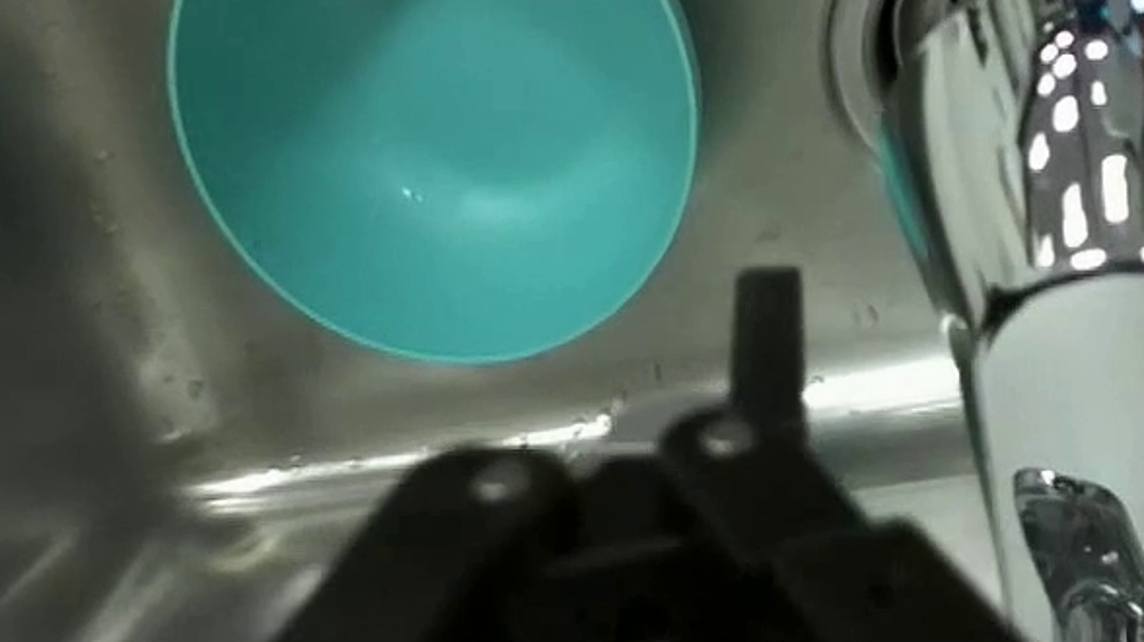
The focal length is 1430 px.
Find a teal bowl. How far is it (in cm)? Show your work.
Position in the image: (430, 55)
Edge pixels: (170, 96), (697, 96)
Apparent size = 697 - 170 = 527 px
True size: about 16.7 cm
Distance from the camera = focal length * true size / apparent size = 1430 * 16.7 / 527 = 45.3 cm
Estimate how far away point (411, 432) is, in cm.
54.6
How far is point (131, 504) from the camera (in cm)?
53.0
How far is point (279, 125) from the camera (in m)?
0.481
